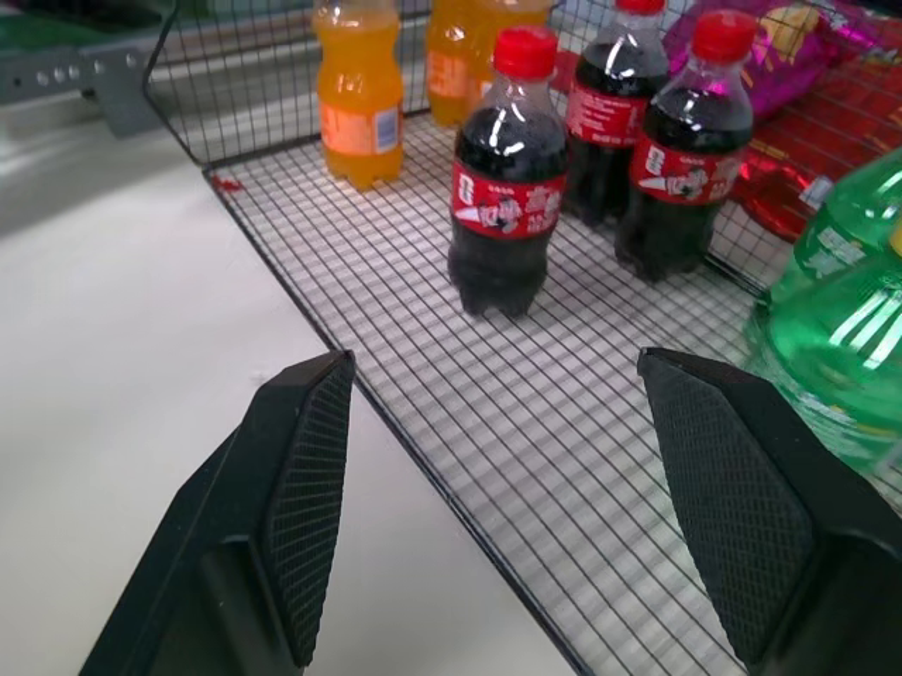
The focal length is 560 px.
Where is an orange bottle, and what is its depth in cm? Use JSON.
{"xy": [358, 85], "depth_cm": 37.8}
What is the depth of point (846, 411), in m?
0.20
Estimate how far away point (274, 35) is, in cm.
49.6
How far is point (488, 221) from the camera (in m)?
0.30
